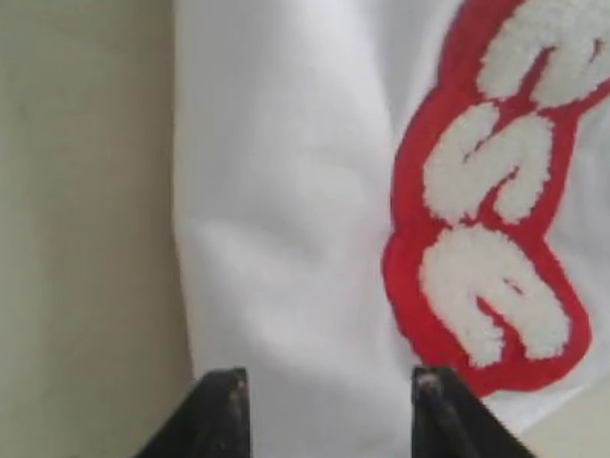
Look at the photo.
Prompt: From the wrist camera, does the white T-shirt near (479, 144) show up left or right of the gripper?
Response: Hmm, right.

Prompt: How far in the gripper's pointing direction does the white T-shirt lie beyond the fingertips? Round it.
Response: Roughly 9 centimeters.

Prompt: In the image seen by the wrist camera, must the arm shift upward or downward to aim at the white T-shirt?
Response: I'd say up.

